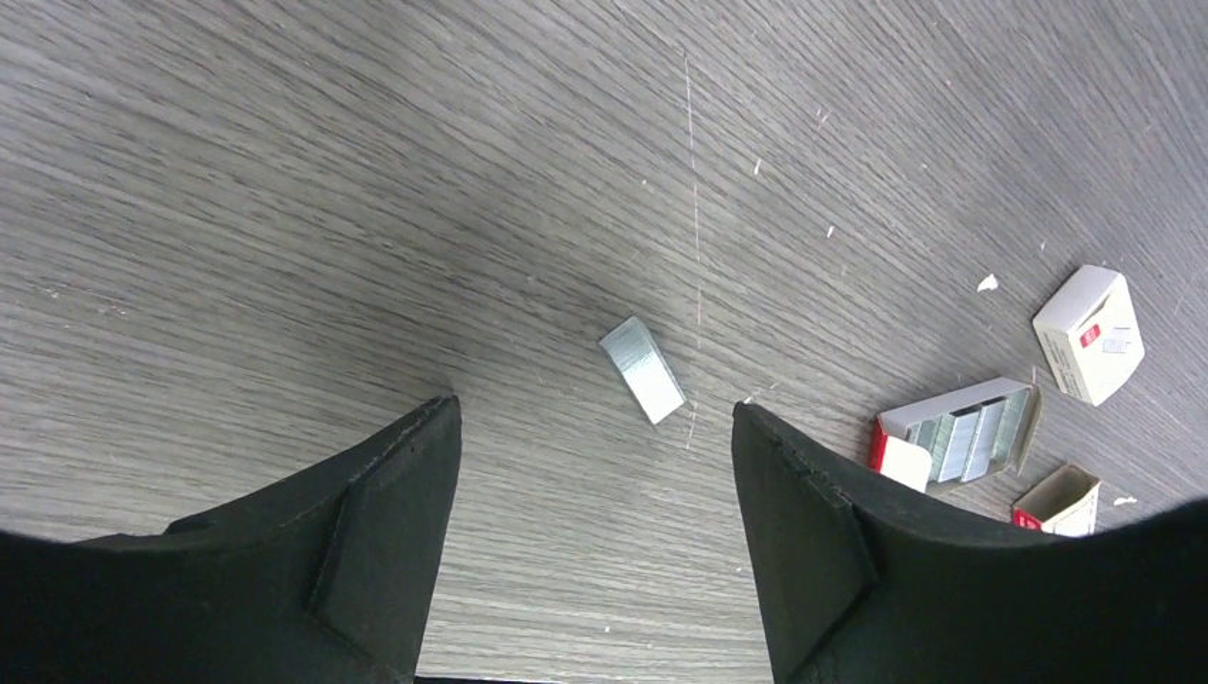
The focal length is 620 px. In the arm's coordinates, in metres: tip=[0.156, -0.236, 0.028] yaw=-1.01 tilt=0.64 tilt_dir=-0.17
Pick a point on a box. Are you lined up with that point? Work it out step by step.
Box: at (1084, 324)
Spot straight below the gripper: (565, 390)
Gap right in the image ≈ 0.197 m
Gap up in the image ≈ -0.007 m (measured parallel to the ground, though from here the point appears above the landing spot)
Image right, in the arm's axes = (cos(yaw), sin(yaw)) = (cos(-1.01), sin(-1.01)) = (0.532, -0.847)
Image up, in the arm's axes = (-sin(yaw), cos(yaw)) = (0.847, 0.532)
Move = gap right × image right + gap up × image up = 0.197 × (0.532, -0.847) + (-0.007) × (0.847, 0.532) = (0.099, -0.171) m
Goal = tip + move = (0.156, -0.236) + (0.099, -0.171) = (0.255, -0.407) m
Length of the move = √(0.099² + (-0.171)²) = 0.198 m
Lined up (within 0.02 m)? 0.198 ≥ 0.02, so no
